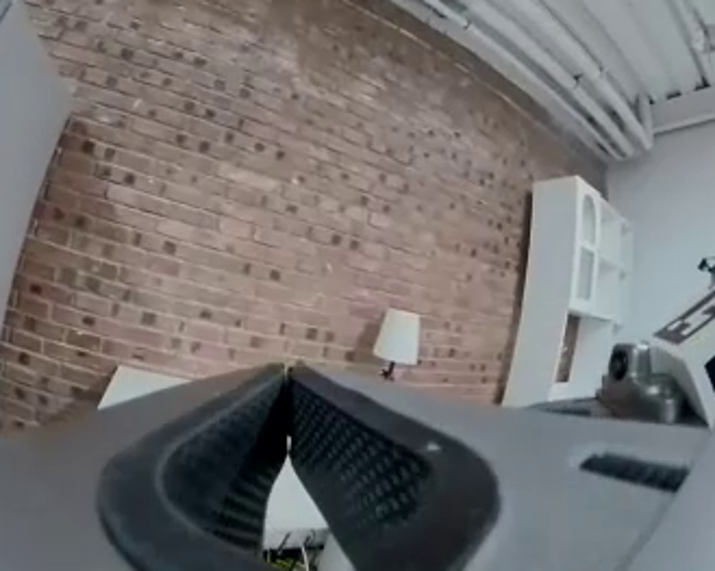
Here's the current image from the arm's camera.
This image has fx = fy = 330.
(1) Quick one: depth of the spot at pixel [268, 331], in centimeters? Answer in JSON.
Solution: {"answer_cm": 111.8}
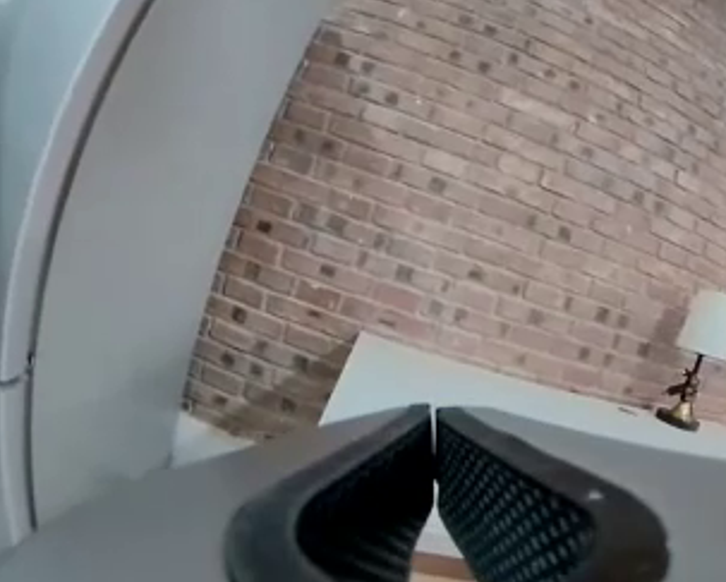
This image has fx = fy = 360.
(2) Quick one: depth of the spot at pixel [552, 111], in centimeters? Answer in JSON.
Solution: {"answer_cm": 80.8}
